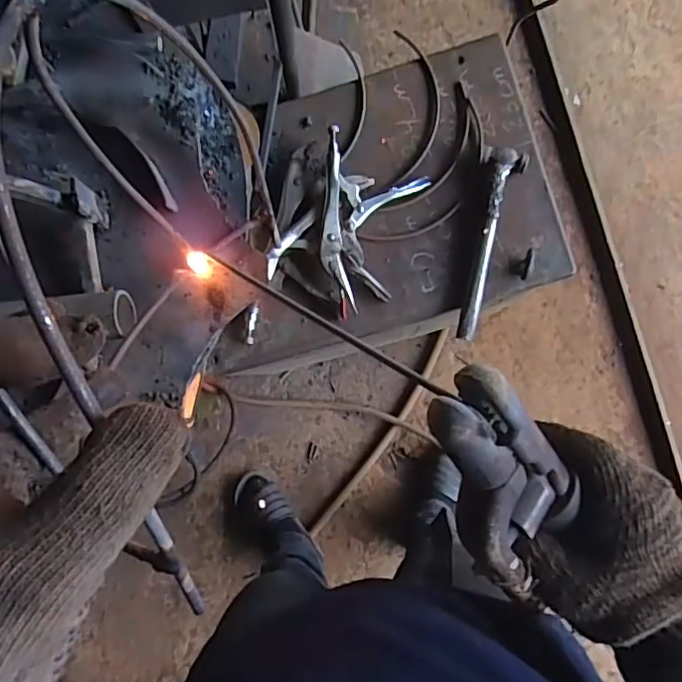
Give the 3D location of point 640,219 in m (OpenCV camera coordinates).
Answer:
(0.658, -0.267, 1.262)

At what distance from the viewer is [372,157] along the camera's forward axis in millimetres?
750

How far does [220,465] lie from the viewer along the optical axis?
1229 millimetres

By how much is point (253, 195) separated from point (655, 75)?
3.666ft

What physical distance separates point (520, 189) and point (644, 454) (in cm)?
74.9

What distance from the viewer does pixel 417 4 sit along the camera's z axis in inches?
53.38

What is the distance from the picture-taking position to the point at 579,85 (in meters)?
1.321

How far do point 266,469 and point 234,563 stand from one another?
210 mm

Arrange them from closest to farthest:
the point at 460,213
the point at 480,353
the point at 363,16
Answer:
the point at 460,213
the point at 480,353
the point at 363,16

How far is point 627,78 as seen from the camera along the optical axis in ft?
4.352

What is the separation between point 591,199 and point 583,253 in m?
0.114

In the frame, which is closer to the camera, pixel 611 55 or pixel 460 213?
pixel 460 213

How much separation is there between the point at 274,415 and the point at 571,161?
0.847 metres

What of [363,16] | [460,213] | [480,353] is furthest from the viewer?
[363,16]

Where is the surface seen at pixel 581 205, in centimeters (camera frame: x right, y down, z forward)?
(52.0, -29.4, 124.6)

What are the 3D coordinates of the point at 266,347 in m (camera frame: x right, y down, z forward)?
(-0.096, 0.008, 0.742)

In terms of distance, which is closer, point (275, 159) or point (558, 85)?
point (275, 159)

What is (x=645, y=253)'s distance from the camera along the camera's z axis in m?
1.236

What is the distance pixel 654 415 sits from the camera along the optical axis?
3.864 ft

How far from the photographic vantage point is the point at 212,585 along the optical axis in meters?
1.219

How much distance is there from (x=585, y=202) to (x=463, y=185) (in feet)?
2.128

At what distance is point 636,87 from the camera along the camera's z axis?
1.326 metres

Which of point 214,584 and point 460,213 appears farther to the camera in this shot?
point 214,584
